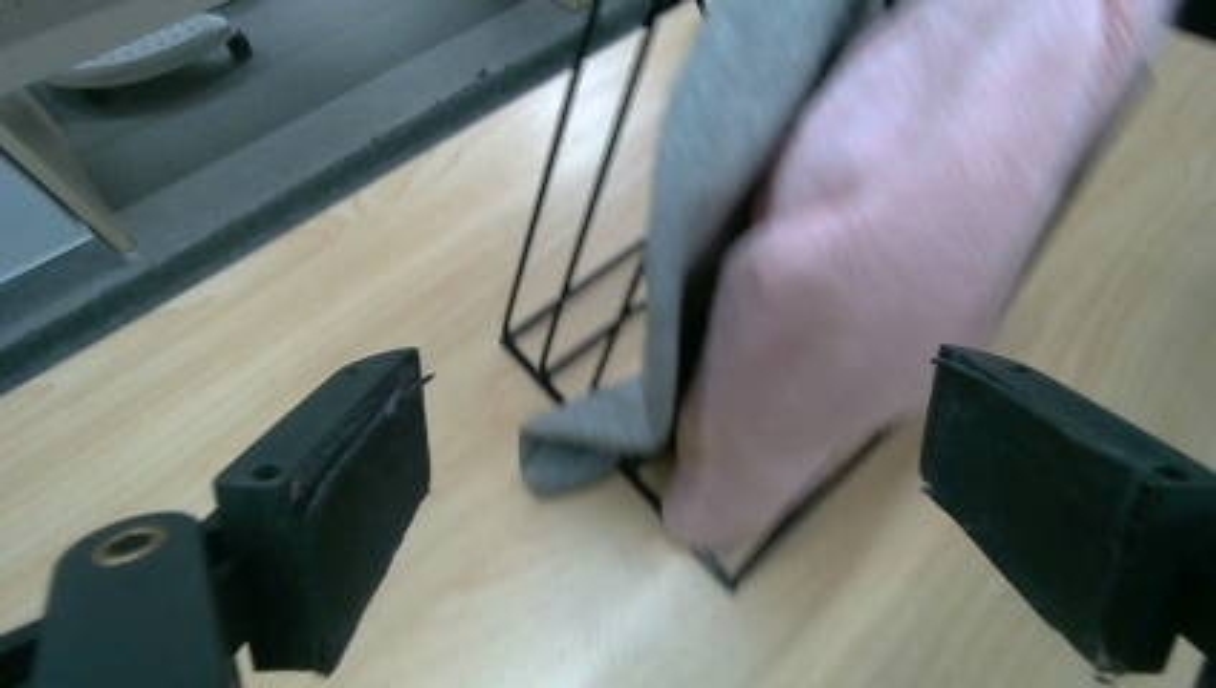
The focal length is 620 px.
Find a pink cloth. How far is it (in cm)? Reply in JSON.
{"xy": [965, 107], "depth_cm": 11.6}
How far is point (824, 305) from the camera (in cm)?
13.6
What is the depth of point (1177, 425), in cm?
25.9
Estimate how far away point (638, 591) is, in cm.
24.5
